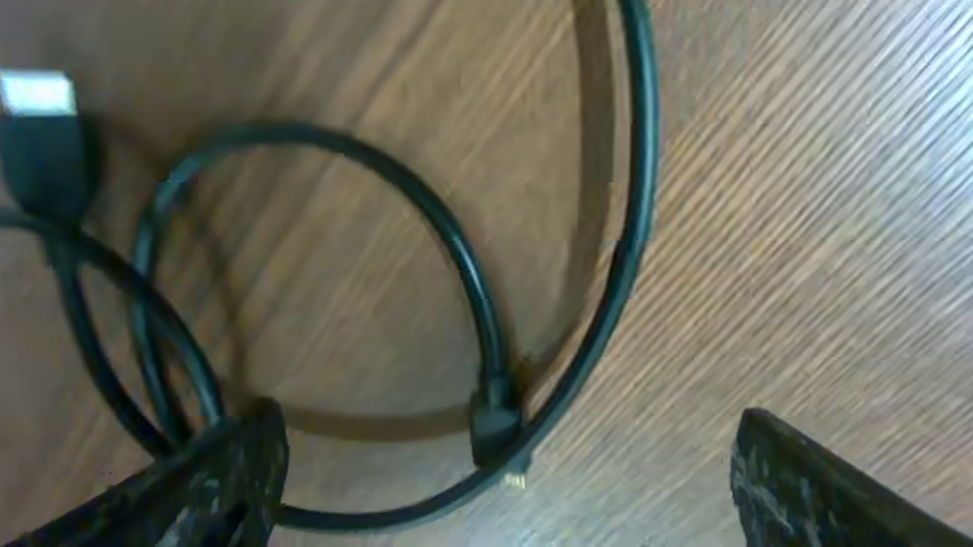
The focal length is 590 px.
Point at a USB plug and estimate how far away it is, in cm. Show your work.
Position in the image: (37, 119)
Edge pixels: (47, 72), (47, 216)
Size in pixels = 216 - 72 = 144 px
Real size: about 4.0 cm
Distance from the camera = focal length * real size / size in pixels = 590 * 4.0 / 144 = 16.4 cm
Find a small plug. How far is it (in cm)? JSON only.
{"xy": [494, 431], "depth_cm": 15.7}
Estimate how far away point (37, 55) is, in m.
0.172
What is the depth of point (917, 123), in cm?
12.4
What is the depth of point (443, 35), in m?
0.143
